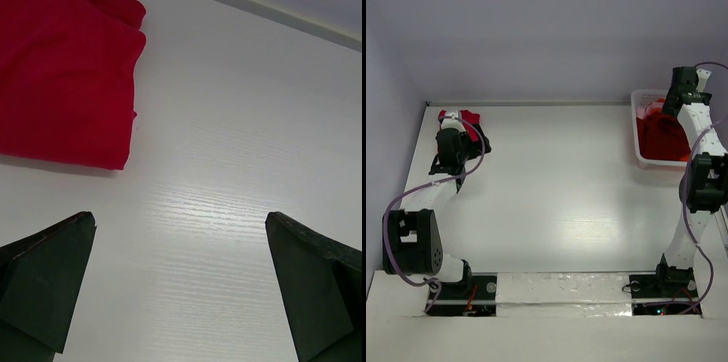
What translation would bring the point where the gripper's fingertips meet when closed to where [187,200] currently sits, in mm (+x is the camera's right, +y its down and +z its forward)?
(7, 2, 145)

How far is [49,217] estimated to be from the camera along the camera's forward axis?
258 millimetres

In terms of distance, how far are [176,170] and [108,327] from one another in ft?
0.507

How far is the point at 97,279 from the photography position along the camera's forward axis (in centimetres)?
25.6

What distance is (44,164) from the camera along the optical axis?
0.268 meters

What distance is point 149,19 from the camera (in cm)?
33.3

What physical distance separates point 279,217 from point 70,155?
18.7 cm

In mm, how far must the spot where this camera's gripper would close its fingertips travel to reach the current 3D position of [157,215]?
136

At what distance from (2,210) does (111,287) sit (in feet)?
0.368

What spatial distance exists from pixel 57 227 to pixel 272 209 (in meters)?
0.248

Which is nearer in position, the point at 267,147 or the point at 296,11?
the point at 267,147

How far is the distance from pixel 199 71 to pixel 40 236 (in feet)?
0.912

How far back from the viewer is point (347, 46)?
0.431 metres

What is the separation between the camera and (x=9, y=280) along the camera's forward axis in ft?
0.268

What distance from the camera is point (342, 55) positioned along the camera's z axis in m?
0.402

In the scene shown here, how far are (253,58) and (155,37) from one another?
4.78 inches

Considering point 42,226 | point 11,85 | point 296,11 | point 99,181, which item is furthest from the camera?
point 296,11

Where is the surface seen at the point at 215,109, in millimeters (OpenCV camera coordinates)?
(39, -79, 328)

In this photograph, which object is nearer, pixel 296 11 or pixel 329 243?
pixel 329 243

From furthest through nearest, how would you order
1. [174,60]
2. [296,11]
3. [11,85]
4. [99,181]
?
[296,11], [174,60], [99,181], [11,85]

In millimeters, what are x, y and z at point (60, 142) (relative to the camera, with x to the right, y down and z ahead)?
(-98, -31, 244)

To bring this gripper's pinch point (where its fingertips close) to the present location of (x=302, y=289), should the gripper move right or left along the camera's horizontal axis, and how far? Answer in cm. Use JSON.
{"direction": "right", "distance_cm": 4.4}

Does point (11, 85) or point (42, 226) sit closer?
point (11, 85)

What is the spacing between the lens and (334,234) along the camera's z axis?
0.329 metres

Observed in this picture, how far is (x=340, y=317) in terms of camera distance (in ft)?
0.248

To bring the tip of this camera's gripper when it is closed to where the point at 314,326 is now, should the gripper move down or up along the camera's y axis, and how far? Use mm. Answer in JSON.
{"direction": "down", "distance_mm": 28}

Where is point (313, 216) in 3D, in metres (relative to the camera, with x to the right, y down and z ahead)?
(0.150, 0.040, 0.327)
